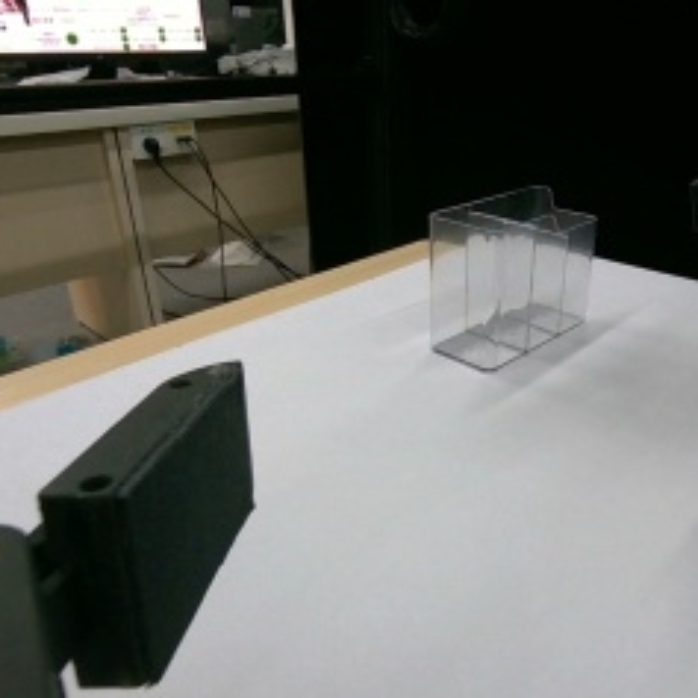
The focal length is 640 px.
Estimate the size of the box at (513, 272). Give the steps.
Physical size ≈ 12.6 cm
Edge pixels: (513, 192), (513, 357)
Apparent size = 357 - 192 = 165 px
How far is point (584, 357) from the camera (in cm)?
46.7
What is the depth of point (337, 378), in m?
0.439
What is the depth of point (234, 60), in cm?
189.0
